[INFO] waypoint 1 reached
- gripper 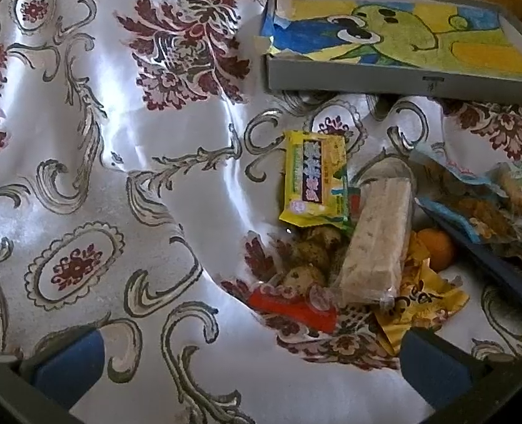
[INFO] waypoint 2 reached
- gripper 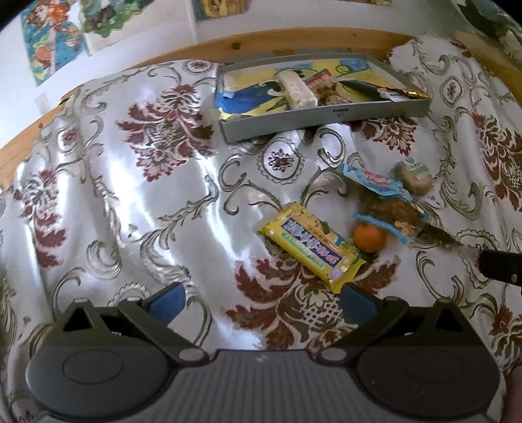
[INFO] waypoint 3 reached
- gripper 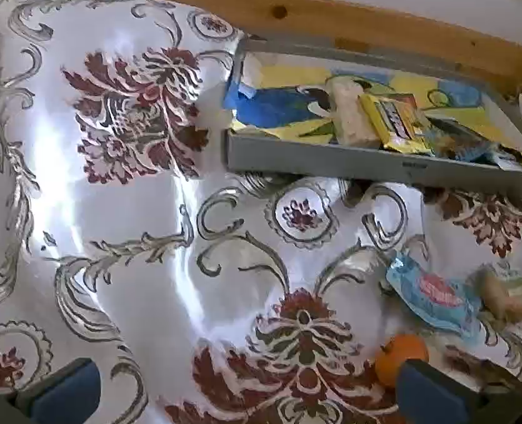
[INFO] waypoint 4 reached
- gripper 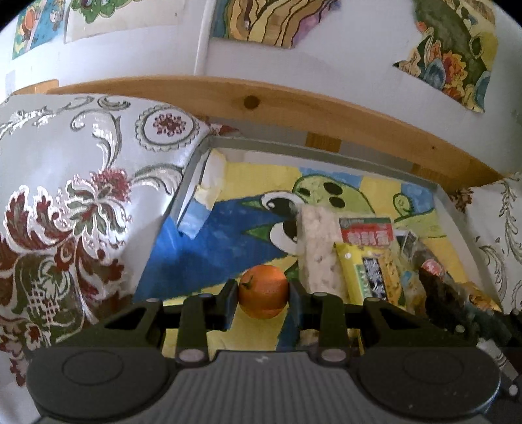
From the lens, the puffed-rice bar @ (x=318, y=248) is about 19.1 centimeters away.
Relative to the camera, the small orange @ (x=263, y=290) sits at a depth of 13.0 centimeters.
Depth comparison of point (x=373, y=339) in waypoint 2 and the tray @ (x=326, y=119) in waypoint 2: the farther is the tray @ (x=326, y=119) in waypoint 2.
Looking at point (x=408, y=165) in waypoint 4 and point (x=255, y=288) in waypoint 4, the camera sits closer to point (x=255, y=288) in waypoint 4.
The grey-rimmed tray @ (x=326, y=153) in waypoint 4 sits 29.4 centimeters from the camera.
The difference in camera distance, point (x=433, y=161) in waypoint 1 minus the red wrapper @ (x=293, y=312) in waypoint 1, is 7.7 centimeters.
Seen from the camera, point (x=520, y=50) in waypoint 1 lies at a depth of 54.0 centimeters.
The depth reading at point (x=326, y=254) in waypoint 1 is 33.5 centimeters.
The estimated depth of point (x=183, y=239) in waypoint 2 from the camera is 25.4 centimeters.
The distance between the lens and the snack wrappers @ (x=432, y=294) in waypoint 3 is 34.1 centimeters.
